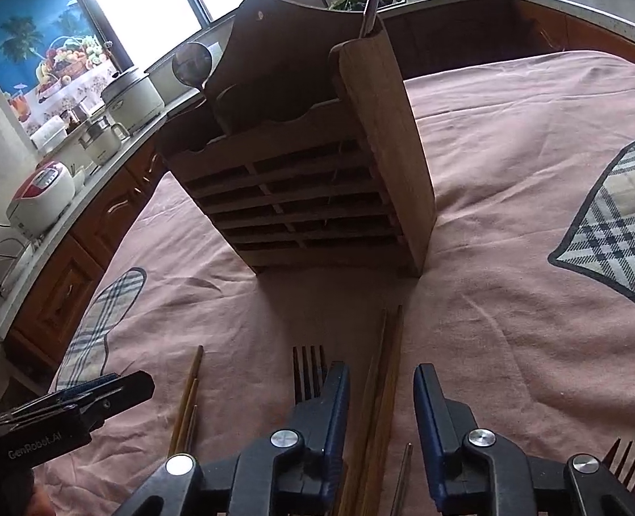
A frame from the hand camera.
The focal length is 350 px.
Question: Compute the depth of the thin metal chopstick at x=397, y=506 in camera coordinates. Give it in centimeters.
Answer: 12

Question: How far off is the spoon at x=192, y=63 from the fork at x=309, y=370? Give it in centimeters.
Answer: 23

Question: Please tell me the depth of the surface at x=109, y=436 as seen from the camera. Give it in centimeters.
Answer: 23

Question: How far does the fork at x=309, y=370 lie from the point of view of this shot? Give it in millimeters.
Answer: 185

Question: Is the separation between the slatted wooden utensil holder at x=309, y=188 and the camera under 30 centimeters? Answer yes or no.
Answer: yes

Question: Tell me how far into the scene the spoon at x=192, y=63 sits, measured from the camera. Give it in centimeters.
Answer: 22

